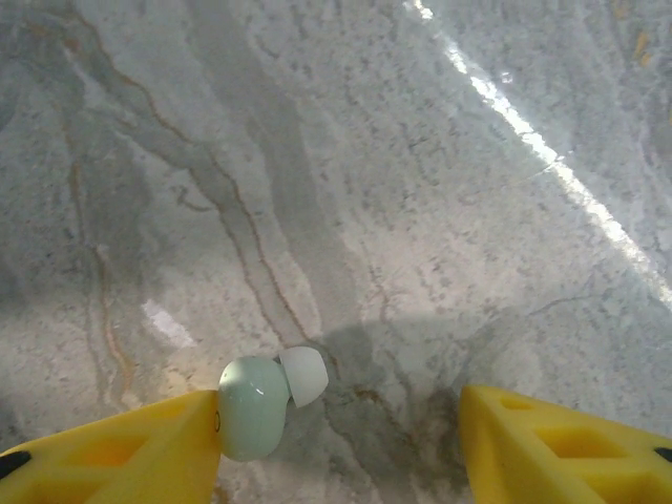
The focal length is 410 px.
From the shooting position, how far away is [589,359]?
3.87 inches

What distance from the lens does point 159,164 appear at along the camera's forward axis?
0.096 metres

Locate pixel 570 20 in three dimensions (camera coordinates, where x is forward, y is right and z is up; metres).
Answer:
(0.101, 0.058, 0.057)

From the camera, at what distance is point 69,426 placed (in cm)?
9.4

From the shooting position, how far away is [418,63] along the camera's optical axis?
0.099 meters

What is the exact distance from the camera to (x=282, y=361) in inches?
3.70

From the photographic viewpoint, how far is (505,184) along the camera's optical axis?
0.099m

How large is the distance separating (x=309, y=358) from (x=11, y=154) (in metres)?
0.084

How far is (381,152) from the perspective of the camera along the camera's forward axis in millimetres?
98

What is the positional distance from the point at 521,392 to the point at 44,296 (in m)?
0.114

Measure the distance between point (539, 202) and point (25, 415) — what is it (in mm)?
130

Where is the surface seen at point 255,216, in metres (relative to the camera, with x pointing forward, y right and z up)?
(0.096, -0.019, 0.008)

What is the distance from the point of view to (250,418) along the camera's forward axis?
8.5 cm
